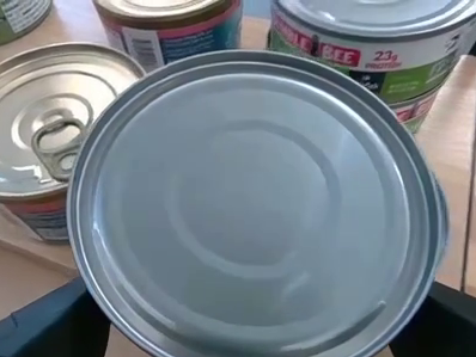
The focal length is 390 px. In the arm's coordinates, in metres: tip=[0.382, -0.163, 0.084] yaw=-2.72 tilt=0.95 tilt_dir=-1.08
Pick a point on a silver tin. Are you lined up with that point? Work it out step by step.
Silver tin: pixel (260, 215)
Where the gripper would land, going straight down: (248, 281)
Error right in the picture ≈ 0.003 m
Error up in the picture ≈ 0.002 m
Picture right, in the arm's axes = (cos(yaw), sin(yaw)) = (cos(-2.72), sin(-2.72)) = (-0.912, -0.409)
Picture up, in the arm's axes = (-sin(yaw), cos(yaw)) = (0.409, -0.912)
Move = error right × picture right + error up × picture up = 0.003 × (-0.912, -0.409) + 0.002 × (0.409, -0.912) = (-0.002, -0.003) m
New position = tip + move = (0.382, -0.163) + (-0.002, -0.003) = (0.380, -0.166) m
Distance to move = √((-0.002)² + (-0.003)²) = 0.004 m
Lined up (within 0.02 m)? 0.004 < 0.02, so yes
